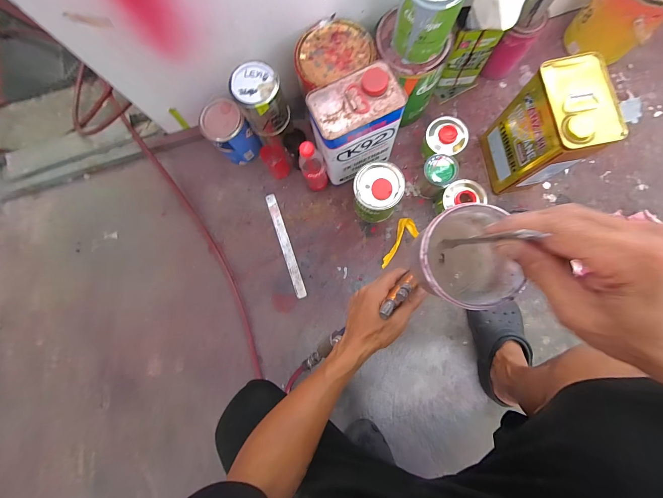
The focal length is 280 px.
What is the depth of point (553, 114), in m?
0.558
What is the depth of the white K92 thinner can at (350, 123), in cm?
62.2
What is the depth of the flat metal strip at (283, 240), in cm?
74.5
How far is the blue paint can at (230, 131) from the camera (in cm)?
71.9
